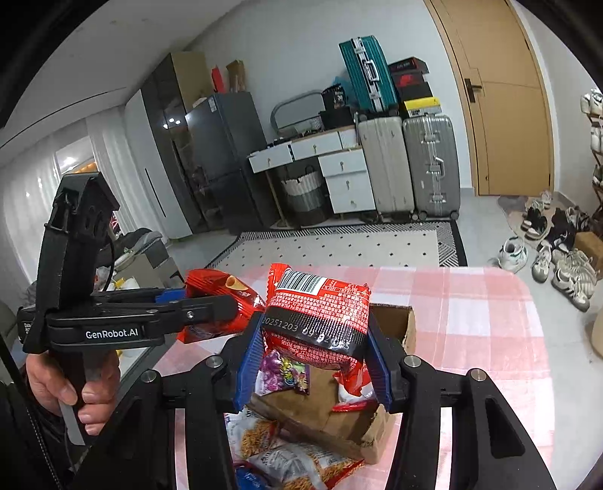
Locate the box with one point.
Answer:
[407, 324]

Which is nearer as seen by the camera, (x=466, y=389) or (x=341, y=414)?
(x=466, y=389)

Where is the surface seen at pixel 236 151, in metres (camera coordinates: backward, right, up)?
(-2.069, -0.758, 1.096)

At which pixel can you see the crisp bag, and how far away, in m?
(219, 290), 0.190 m

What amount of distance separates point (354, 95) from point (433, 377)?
213.8 cm

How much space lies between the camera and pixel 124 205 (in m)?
2.74

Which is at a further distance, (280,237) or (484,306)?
(280,237)

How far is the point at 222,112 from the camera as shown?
1.84 metres

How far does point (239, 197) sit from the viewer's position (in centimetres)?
240.0

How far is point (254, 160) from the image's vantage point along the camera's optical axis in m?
2.10

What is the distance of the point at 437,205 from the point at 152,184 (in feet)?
12.33

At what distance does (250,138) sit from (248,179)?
0.48 meters

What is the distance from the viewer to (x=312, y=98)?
1.91m

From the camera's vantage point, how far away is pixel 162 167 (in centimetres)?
257.0

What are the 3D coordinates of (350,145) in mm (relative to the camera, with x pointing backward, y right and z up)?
(-1791, 331, 979)

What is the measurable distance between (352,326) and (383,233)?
73.56 inches

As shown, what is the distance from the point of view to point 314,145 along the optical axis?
1870 mm

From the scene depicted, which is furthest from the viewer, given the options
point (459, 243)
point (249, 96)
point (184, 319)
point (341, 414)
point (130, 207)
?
point (130, 207)

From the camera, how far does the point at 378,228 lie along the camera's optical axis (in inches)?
76.28
